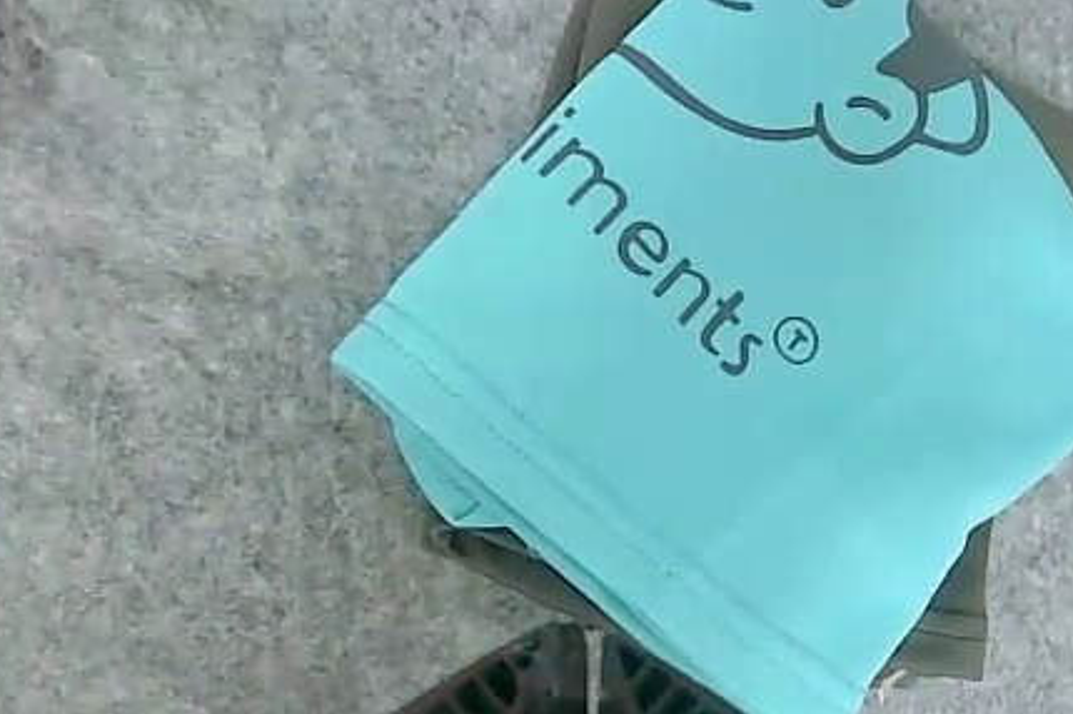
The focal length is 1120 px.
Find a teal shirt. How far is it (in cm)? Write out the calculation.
Position in the image: (772, 300)
Edges: (537, 127), (999, 512)
Apparent size = sqrt((999 - 537)^2 + (512 - 127)^2) = 601 px
Real size: about 14.2 cm
Distance = focal length * real size / apparent size = 1120 * 14.2 / 601 = 26.5 cm
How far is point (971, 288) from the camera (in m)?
0.285
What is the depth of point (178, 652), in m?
0.273
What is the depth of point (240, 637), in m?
0.277
